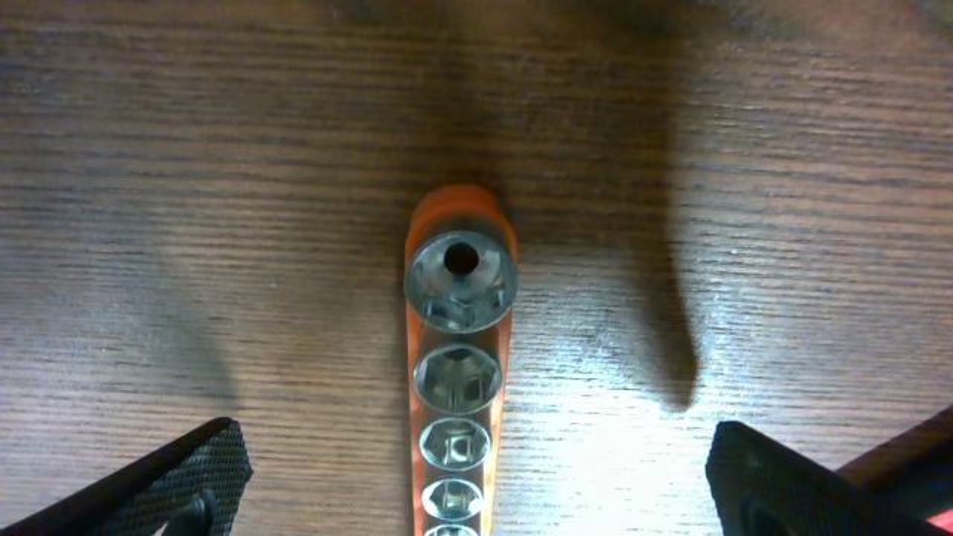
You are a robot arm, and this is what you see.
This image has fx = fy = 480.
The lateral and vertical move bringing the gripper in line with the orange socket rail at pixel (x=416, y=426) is 1.0 cm to the left and 0.9 cm up.
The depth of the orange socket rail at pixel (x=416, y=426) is 8.6 cm.
